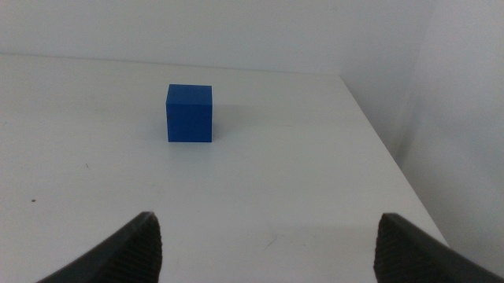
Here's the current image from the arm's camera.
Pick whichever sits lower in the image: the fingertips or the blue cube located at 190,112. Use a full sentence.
The fingertips are lower in the image.

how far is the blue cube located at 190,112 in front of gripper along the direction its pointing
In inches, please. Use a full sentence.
The blue cube located at 190,112 lies ahead of the gripper tips, along the gripper axis, by 11.6 in.

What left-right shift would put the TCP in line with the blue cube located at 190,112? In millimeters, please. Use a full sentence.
For the fingers to line up with the blue cube located at 190,112, the hand should shift 76 mm left.

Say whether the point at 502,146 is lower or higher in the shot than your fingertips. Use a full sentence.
The point at 502,146 is higher in the shot.

